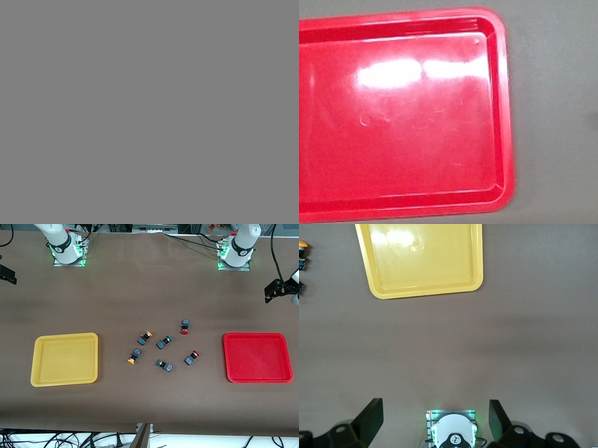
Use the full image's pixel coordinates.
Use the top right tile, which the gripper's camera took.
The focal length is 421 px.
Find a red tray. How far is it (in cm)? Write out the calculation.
Location: (379, 112)
Endpoints: (376, 14), (389, 217)
Apparent size = sqrt((389 - 376)^2 + (217 - 14)^2) = 203 px
True size ≈ 26.2 cm
Depth = focal length * true size / apparent size = 421 * 26.2 / 203 = 54.3 cm
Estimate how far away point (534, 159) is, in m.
0.575
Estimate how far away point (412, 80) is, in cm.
56.4
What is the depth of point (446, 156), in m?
0.574
